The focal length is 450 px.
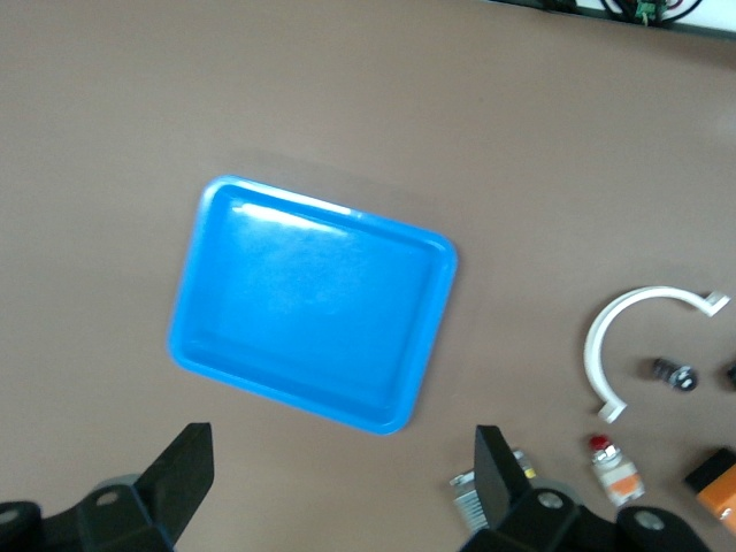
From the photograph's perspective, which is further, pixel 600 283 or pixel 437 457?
pixel 437 457

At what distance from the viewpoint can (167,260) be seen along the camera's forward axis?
2.012ft

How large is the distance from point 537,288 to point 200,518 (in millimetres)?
569

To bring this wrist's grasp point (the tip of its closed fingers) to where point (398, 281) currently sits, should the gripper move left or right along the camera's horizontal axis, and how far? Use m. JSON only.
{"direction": "right", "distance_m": 0.045}

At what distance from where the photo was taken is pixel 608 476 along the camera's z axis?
0.542 metres

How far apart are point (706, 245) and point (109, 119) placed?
791 mm

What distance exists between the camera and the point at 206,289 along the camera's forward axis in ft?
1.988

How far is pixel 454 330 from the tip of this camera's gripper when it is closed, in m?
0.429

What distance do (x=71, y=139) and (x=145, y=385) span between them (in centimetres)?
36.0

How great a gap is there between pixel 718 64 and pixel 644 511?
2.055 ft

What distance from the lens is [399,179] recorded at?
0.571 m

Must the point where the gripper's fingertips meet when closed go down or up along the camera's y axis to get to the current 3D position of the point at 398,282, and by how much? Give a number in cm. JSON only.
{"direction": "up", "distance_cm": 6.1}

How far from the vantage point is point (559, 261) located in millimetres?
557

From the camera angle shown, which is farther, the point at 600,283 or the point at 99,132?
the point at 99,132

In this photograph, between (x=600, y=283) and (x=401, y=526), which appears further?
(x=401, y=526)

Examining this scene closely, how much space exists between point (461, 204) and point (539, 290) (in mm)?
147

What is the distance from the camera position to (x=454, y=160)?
561 millimetres

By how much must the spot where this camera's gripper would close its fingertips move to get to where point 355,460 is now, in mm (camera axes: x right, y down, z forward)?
(-11, 182, 440)

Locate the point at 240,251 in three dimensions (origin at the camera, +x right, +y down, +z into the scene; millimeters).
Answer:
(-176, -40, 599)

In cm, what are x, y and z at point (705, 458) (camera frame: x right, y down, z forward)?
(41.9, 22.3, 55.5)

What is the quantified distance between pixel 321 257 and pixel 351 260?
40mm

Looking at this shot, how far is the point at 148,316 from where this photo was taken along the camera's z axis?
622 mm

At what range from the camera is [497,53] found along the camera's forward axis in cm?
54.7

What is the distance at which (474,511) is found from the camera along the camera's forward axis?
0.552 m

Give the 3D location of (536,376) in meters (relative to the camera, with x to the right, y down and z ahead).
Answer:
(0.211, 0.123, 0.570)
